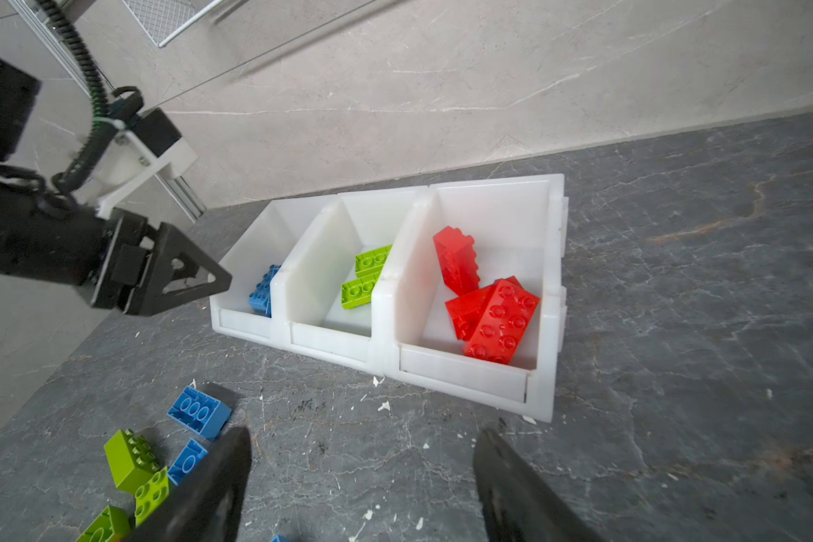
The gripper is lined up with the lime green brick near (151, 494) once it moves 18 cm left and 21 cm down.
Projected onto the approach axis, the distance from the fingertips to the blue brick near (201, 413) comes to 16 cm.
The approach-axis offset between the TCP and the lime green brick near (151, 494) is 10 cm.
The blue brick near (201, 413) lies to the gripper's left.
